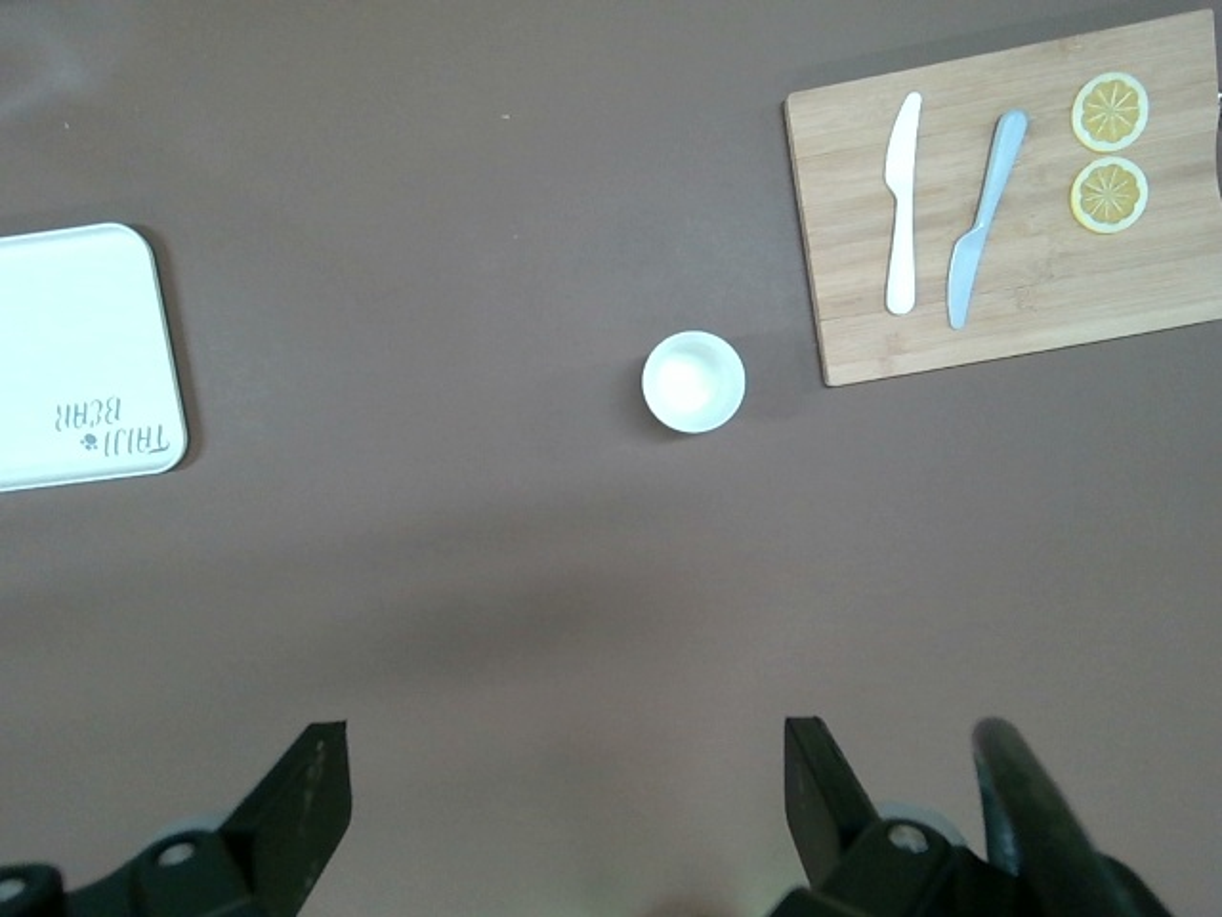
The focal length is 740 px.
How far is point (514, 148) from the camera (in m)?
0.621
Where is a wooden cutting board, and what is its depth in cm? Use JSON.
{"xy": [1058, 285], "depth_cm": 60.4}
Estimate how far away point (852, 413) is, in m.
0.636
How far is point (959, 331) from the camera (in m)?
0.610
